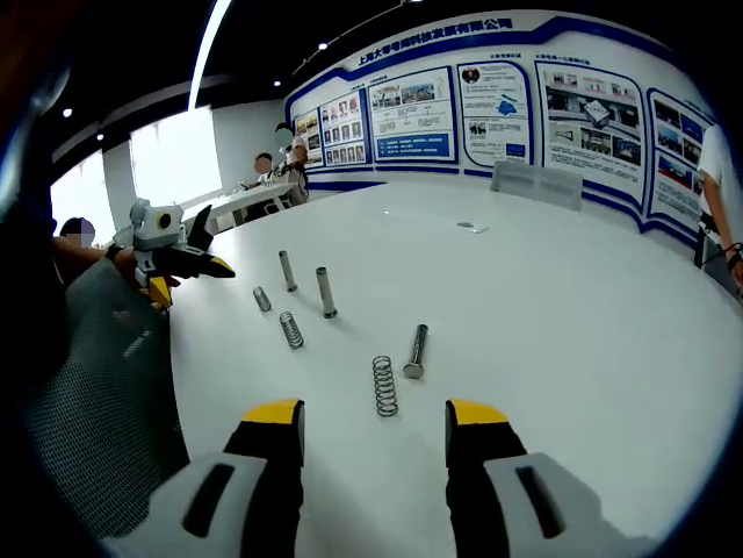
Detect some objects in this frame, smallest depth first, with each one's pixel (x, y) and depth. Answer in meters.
1. metal spring: [387, 403], 0.173 m
2. metal pin: [415, 370], 0.191 m
3. metal spring: [294, 337], 0.236 m
4. metal pin: [330, 312], 0.273 m
5. metal pin: [261, 299], 0.301 m
6. white chair: [560, 187], 0.715 m
7. blue white poster: [496, 108], 1.484 m
8. white table: [222, 205], 1.773 m
9. blue white poster: [412, 114], 2.099 m
10. blue white poster: [343, 119], 2.841 m
11. blue white poster: [307, 126], 3.460 m

